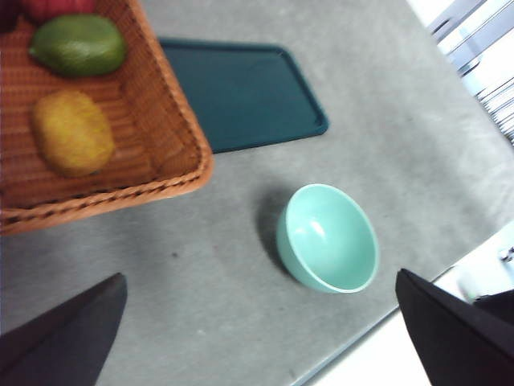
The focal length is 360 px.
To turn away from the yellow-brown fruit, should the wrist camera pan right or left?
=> Right.
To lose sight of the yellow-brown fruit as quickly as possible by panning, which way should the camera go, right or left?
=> Right.
